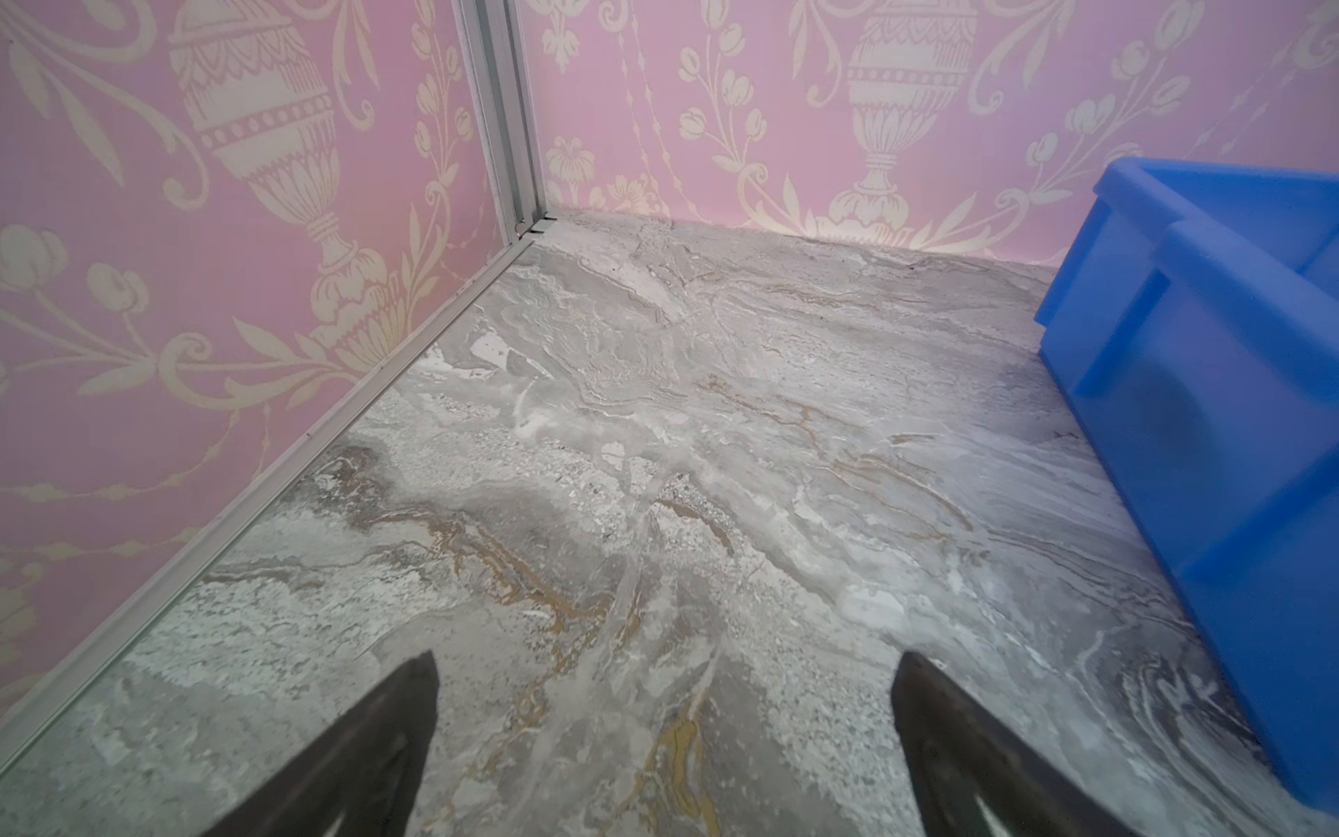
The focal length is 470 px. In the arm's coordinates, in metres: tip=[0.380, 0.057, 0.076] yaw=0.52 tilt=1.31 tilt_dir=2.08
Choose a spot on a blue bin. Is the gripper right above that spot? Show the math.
Blue bin: at (1216, 405)
Going straight down, the gripper lands at: (654, 774)
Offset right in the picture ≈ 0.195 m
Offset up in the picture ≈ 0.083 m
Picture right, in the arm's axes = (cos(yaw), sin(yaw)) = (cos(0.52), sin(0.52)) = (0.868, 0.497)
Picture up, in the arm's axes = (-sin(yaw), cos(yaw)) = (-0.497, 0.868)
Move = offset right · picture right + offset up · picture up = 0.195 · (0.868, 0.497) + 0.083 · (-0.497, 0.868) = (0.128, 0.169) m
Goal = tip + move = (0.380, 0.057) + (0.128, 0.169) = (0.508, 0.226) m
Length of the move = √(0.128² + 0.169²) = 0.212 m
Lined up (within 0.02 m)? 0.212 ≥ 0.02, so no
